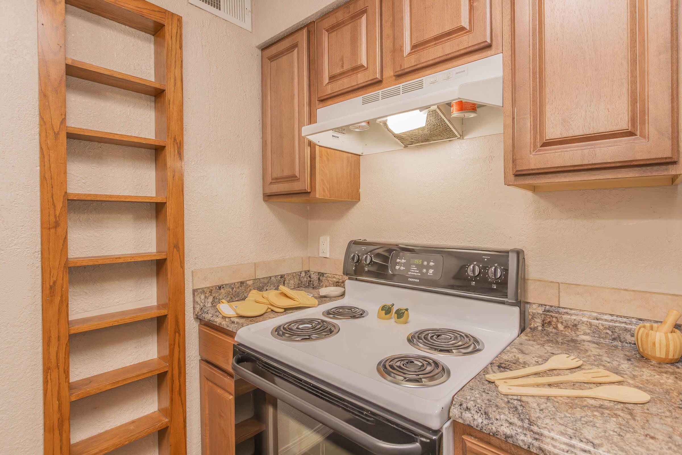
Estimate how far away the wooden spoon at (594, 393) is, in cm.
72.5
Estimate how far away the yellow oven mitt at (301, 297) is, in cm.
157.0
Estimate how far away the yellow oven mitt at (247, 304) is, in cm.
146.6
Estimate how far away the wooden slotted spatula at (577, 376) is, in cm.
78.9
